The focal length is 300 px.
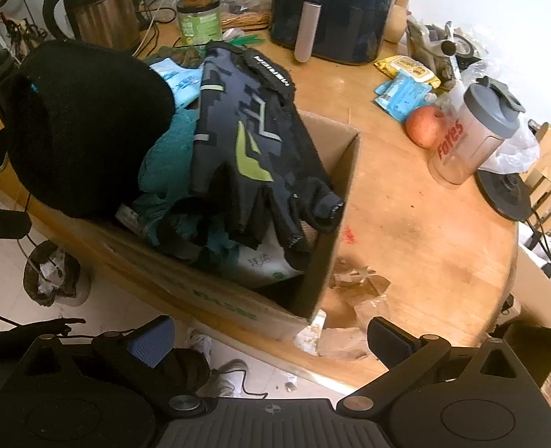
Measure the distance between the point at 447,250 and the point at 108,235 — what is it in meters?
0.405

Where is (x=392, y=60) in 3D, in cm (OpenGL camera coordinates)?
(25.3, 36.0, -54.2)

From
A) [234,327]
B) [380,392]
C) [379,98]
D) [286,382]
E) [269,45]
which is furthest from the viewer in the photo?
[286,382]

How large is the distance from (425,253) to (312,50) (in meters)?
0.449

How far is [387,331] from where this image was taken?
11.8 centimetres

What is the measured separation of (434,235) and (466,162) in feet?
0.393

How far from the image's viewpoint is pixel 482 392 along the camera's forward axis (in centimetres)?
5.3

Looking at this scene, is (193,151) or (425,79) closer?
(193,151)

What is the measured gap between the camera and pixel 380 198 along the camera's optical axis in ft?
1.313

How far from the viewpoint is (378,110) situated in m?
0.490

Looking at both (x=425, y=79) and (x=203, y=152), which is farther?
(x=425, y=79)

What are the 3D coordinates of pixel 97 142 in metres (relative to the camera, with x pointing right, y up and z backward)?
(-0.104, 0.050, -0.148)

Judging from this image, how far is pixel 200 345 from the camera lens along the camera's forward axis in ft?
2.828

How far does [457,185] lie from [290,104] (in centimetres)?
35.2

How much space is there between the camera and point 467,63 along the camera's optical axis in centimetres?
45.3

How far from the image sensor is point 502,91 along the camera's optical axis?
265mm

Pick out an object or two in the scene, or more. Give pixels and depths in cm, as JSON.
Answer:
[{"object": "tabletop", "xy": [414, 225], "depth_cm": 38.4}, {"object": "cardboard box", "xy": [327, 254], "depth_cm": 18.6}]

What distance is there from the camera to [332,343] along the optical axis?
25.1cm
